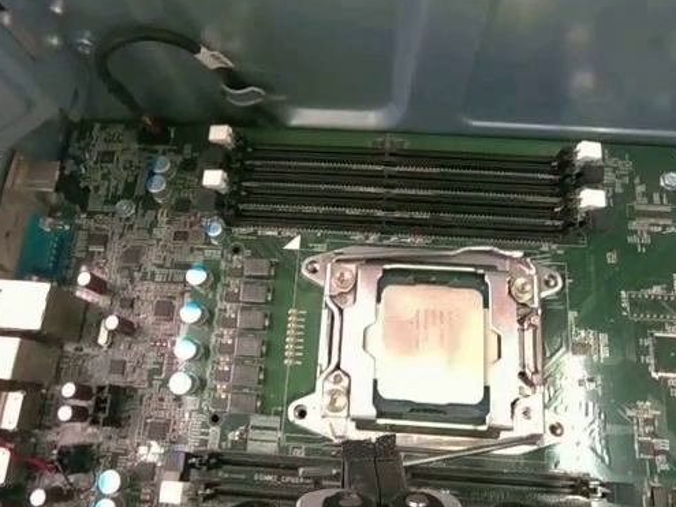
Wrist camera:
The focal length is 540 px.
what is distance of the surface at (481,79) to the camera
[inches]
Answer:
7.8 in.
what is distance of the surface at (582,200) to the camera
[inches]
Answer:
8.1 in.
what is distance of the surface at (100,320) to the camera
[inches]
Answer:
8.4 in.
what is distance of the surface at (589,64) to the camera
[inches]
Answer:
7.3 in.
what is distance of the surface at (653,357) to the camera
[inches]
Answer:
8.0 in.
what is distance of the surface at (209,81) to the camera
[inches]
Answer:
8.3 in.
